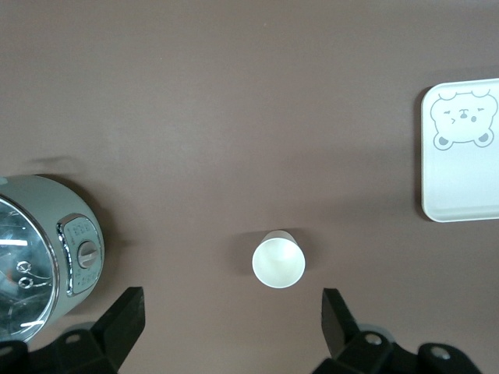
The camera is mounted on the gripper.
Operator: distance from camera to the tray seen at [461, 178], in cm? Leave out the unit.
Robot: 49
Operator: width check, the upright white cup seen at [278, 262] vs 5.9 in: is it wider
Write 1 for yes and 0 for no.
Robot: 0
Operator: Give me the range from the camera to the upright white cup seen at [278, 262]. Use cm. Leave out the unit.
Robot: 47
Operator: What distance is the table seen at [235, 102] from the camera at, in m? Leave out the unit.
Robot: 0.49
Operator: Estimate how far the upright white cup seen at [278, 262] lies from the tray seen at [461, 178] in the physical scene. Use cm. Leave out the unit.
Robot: 33
